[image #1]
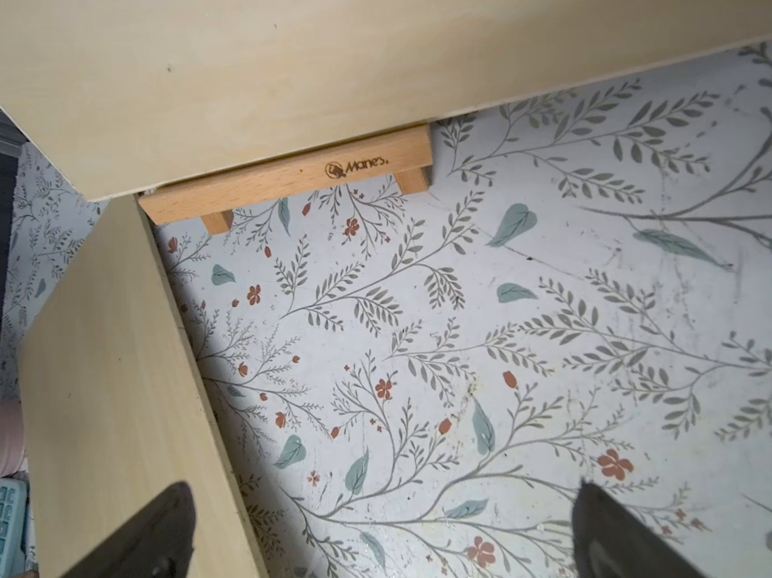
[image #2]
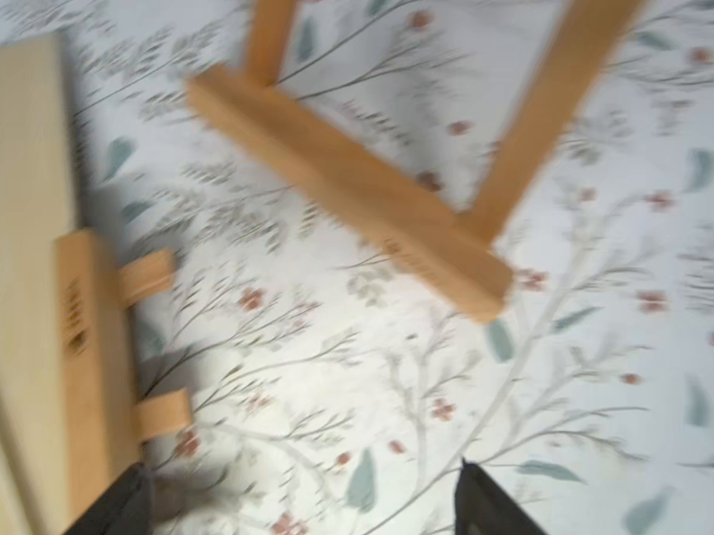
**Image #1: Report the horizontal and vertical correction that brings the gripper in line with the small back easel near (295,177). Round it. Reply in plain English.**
The horizontal and vertical correction to target the small back easel near (295,177) is 2 in left and 2 in up.

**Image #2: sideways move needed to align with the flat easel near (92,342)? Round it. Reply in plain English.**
The left-right offset of the flat easel near (92,342) with respect to the end effector is 4 in left.

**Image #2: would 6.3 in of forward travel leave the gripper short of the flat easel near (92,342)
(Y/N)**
N

